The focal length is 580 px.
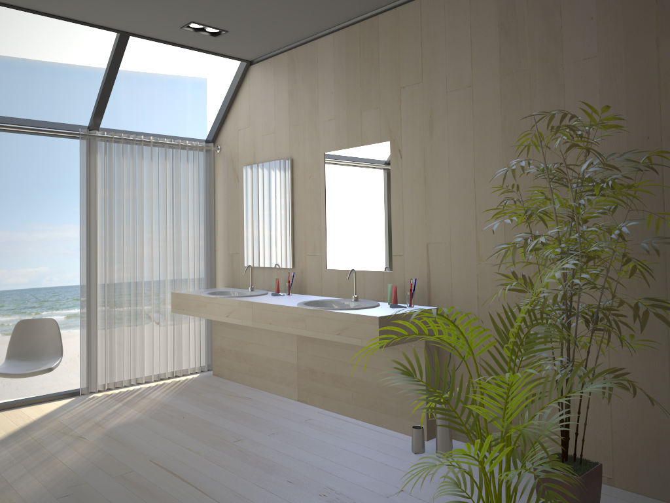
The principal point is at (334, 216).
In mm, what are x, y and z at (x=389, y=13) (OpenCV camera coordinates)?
(364, -1354, 3862)

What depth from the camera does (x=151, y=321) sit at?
4.88m

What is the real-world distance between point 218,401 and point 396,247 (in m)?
1.83

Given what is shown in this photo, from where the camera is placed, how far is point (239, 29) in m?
4.27

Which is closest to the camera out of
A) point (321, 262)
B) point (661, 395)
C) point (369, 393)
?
point (661, 395)

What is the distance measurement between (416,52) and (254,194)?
1.94m

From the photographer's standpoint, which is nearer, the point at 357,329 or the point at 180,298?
the point at 357,329

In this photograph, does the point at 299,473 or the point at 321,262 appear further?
the point at 321,262

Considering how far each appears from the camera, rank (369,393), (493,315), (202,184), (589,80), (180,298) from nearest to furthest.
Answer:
(589,80) → (493,315) → (369,393) → (180,298) → (202,184)

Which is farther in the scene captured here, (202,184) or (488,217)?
(202,184)

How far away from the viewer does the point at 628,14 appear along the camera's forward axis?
2.75 metres

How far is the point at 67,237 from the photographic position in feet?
45.5

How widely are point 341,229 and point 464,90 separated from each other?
1338 millimetres

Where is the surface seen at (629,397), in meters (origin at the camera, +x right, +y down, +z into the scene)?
(1.38, 0.85, 2.72)

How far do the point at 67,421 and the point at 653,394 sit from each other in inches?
140

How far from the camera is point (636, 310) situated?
208cm

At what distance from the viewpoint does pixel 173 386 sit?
483cm

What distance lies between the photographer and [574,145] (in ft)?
6.68

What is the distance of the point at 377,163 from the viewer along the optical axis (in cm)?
393

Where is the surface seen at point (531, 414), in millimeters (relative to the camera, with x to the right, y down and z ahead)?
(1047, 1051, 3084)

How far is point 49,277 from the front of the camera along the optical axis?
1365 centimetres

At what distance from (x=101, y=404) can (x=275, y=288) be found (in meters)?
1.54

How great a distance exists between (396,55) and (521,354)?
7.88ft
